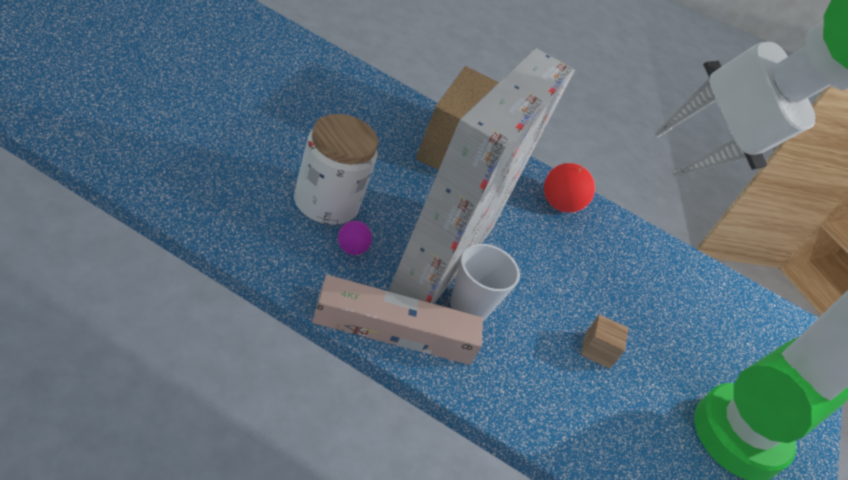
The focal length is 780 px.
> The cup seen at (487, 273) and the box seen at (479, 174): which one is nearer to the camera? Reply in plain English.
It's the box.
> Judge whether the ball seen at (355, 238) lies more than 200 centimeters away from the camera. (yes/no)
No
> I want to know how far the jar seen at (336, 168) is from the camera. Reply in plain English.
The jar seen at (336, 168) sits about 93.2 centimeters away.
> Is it the case that the spot at pixel (278, 25) lies farther from the camera than the spot at pixel (533, 101)? (yes/no)
Yes
